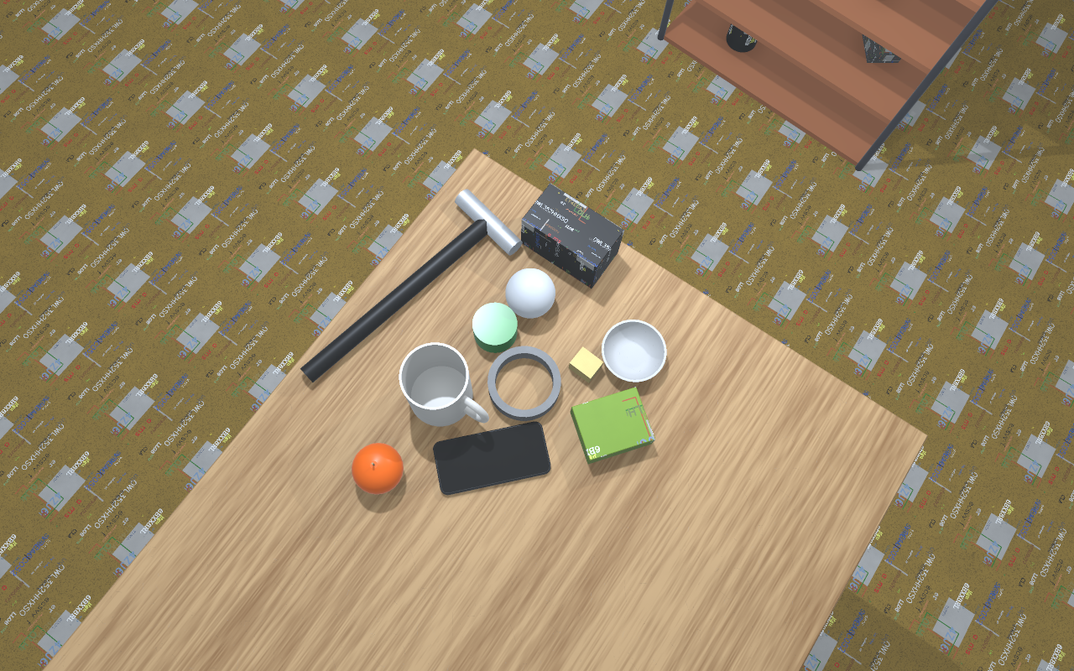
[INFO] camera depth of the point at <430, 410>: 969 mm.
[INFO] the point at <615, 447> z distance from camera: 1022 mm.
[INFO] the mug seen at <439, 385> depth: 1070 mm.
[INFO] camera depth of the ball seen at <530, 293>: 1049 mm.
